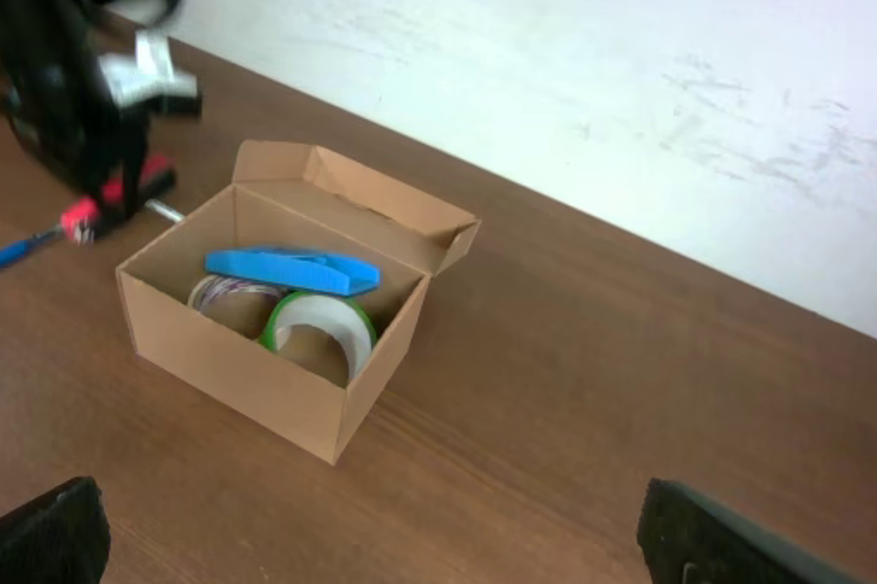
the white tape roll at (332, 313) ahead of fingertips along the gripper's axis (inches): 13.5
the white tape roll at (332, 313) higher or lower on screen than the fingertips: higher
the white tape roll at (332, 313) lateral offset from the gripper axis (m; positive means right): -0.040
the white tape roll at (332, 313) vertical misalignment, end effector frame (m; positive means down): 0.129
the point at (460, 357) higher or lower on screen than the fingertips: higher
